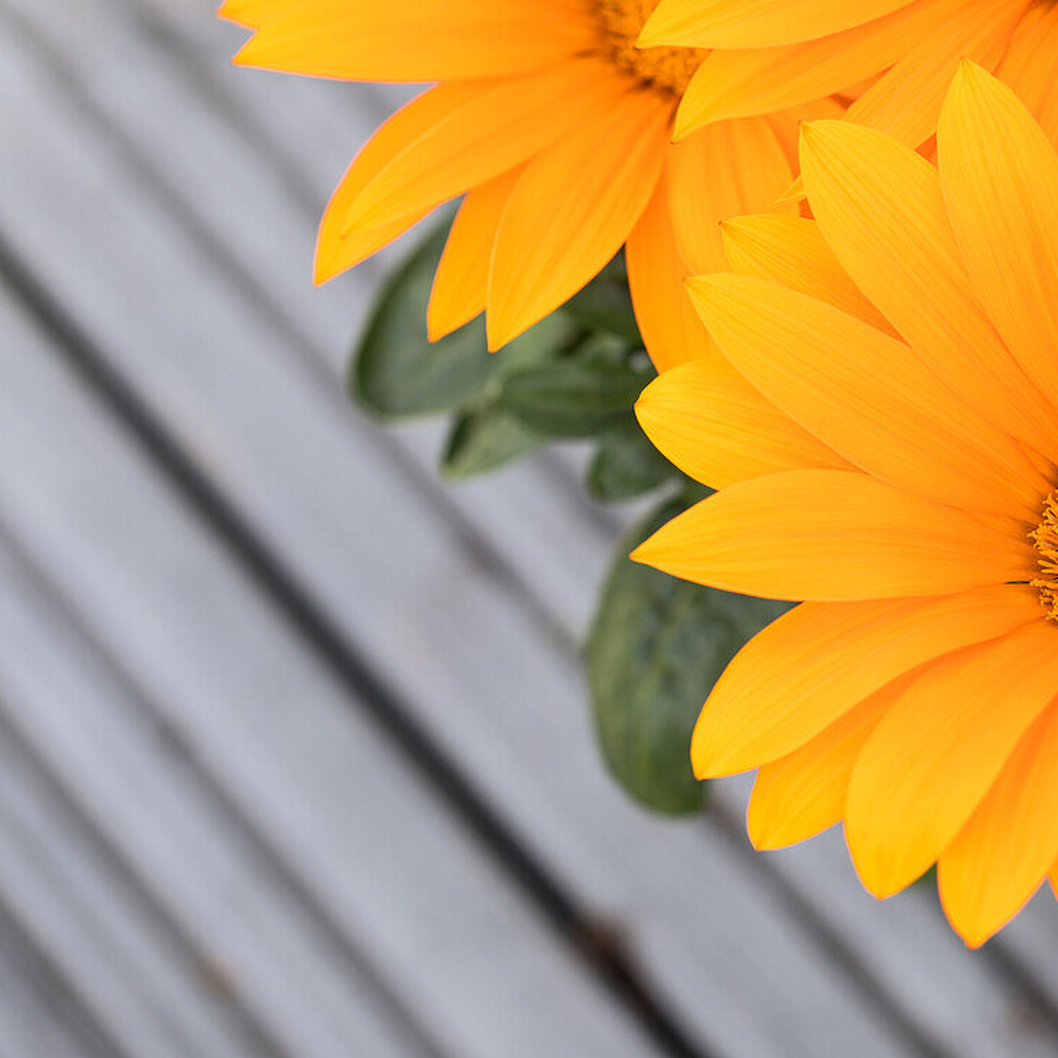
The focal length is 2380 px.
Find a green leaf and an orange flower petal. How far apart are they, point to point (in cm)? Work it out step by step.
Green leaf: pixel (661, 667), depth ≈ 28.0 cm
Orange flower petal: pixel (834, 540), depth ≈ 20.9 cm
Gap in the image plane ≈ 2.5 cm
Depth gap = 28.0 − 20.9 = 7.1 cm
Straight-line distance = √(gap in the image plane² + depth gap²) = √(2.5² + 7.1²) = 7.5 cm
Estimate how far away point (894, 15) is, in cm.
21.3
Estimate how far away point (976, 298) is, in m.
0.211
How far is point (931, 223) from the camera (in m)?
0.206
